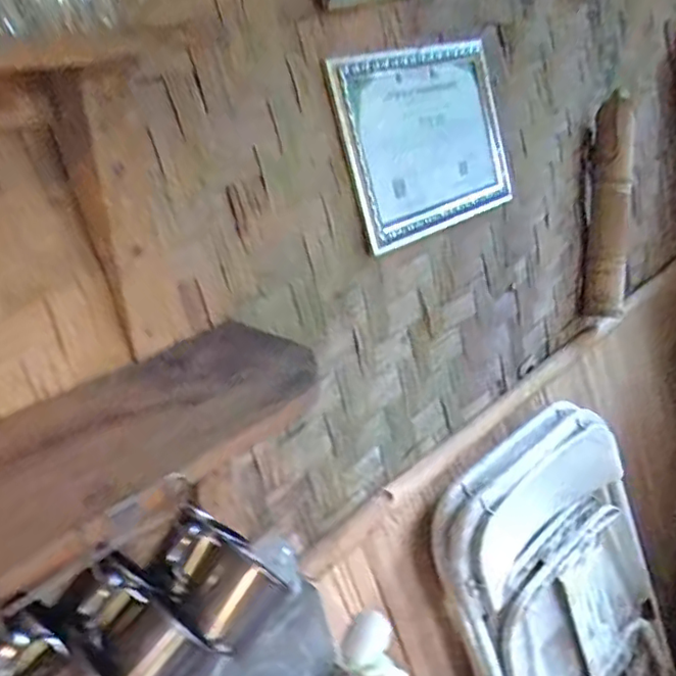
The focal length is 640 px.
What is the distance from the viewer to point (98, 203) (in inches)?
23.07

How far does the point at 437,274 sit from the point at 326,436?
32.3 cm

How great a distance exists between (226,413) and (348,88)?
500 mm

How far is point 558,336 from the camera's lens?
1282mm

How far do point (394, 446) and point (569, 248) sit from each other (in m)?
0.569

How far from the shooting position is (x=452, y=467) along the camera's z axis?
3.361 feet

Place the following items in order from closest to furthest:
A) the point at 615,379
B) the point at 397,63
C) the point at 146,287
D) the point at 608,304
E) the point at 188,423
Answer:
the point at 188,423, the point at 146,287, the point at 397,63, the point at 608,304, the point at 615,379

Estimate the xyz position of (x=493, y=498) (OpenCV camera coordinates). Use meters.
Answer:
(0.232, 0.240, 0.956)

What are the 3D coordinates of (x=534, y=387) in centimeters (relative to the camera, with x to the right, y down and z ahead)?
(37.2, 9.4, 121.4)

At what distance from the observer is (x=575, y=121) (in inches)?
50.53

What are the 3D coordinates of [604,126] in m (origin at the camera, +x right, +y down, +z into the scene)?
(0.557, -0.444, 1.345)

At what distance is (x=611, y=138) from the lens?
1.352 metres

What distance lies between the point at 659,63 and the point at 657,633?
47.41 inches

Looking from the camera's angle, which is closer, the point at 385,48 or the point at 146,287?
the point at 146,287

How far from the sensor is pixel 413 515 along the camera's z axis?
96.9 centimetres

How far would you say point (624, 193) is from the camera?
1.361m

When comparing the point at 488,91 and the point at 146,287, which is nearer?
the point at 146,287

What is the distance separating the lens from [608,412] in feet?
4.916

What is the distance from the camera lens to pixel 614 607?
3.636 feet

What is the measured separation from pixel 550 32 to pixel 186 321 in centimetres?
94.8

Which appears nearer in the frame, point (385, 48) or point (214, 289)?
point (214, 289)

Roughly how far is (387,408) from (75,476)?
1.750 ft

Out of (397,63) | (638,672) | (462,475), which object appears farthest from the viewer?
(638,672)
